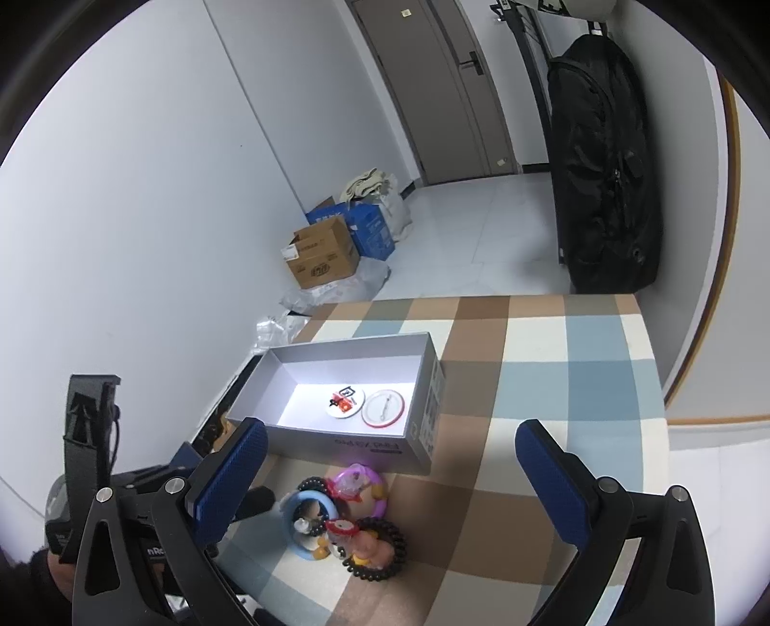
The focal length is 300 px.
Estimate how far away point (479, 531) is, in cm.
16.0
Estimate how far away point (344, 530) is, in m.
0.163
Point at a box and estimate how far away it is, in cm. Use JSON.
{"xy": [322, 253], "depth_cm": 113.8}
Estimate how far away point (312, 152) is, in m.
1.334
